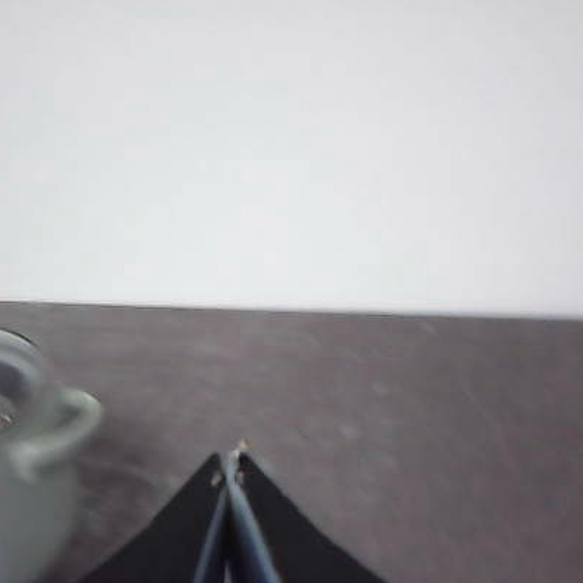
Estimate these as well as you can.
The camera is 12.9 inches above the table.
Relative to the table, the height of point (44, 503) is 2.8 inches.
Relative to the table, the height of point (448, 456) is 0.0 inches.
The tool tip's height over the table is 9.7 inches.
